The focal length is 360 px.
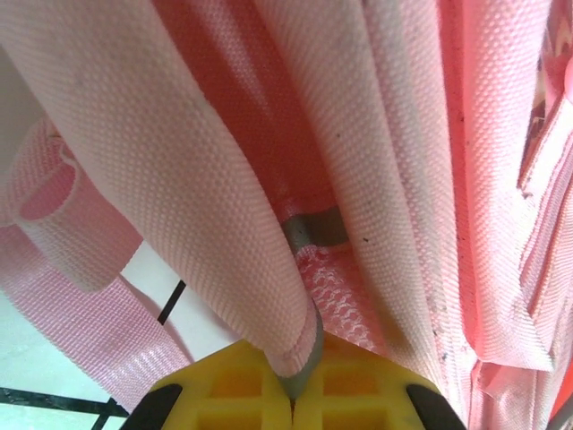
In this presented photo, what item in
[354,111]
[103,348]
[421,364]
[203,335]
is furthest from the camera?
[203,335]

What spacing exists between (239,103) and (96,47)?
3.0cm

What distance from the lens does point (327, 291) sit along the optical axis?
0.088 metres

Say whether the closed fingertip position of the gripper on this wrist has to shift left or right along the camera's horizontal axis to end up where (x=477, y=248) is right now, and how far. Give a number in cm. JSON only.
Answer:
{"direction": "right", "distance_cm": 4.6}

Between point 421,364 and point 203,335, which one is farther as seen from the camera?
point 203,335

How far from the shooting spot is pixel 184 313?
0.405 feet

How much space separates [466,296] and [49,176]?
0.106 metres

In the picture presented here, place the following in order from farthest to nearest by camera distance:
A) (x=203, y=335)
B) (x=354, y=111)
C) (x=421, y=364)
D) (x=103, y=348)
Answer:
(x=203, y=335) → (x=103, y=348) → (x=421, y=364) → (x=354, y=111)

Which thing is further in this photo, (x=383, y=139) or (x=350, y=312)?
(x=350, y=312)

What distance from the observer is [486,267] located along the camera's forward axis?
8.9cm

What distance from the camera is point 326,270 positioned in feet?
0.287

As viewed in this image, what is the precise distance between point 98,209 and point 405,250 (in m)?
0.066

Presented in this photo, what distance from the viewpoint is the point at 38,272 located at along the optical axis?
91 mm

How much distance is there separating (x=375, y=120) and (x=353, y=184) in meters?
0.012

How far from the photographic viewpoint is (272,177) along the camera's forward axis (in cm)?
8.0

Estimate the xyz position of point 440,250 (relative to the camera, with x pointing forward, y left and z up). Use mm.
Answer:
(77, -34, -7)

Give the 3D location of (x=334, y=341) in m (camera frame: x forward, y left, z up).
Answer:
(0.081, -0.011, -0.029)

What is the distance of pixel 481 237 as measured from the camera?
0.279 ft

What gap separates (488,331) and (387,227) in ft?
0.201

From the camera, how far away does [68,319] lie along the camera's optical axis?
0.323 ft

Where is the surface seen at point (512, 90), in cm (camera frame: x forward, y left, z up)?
(6.9, -4.5, 2.5)

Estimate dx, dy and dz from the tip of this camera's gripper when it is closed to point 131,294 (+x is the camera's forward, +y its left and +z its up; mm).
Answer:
(13, 48, 11)

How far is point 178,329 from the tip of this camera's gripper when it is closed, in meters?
0.049

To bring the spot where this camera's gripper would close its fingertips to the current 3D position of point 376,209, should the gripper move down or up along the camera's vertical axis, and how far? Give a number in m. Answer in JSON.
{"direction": "up", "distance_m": 0.036}

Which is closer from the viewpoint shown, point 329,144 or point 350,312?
point 329,144

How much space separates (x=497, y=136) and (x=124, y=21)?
72mm

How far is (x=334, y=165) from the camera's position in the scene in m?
0.064
